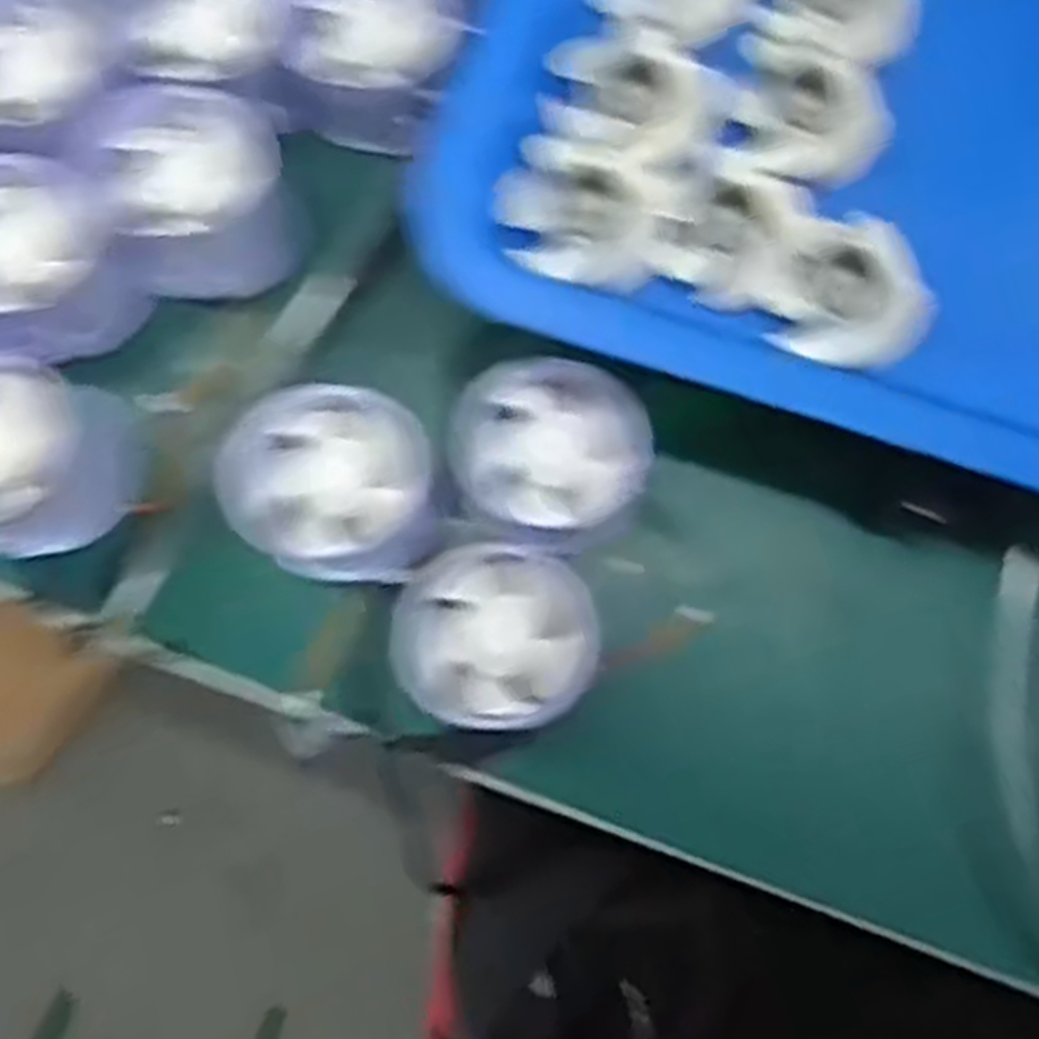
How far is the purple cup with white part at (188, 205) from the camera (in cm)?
39.5
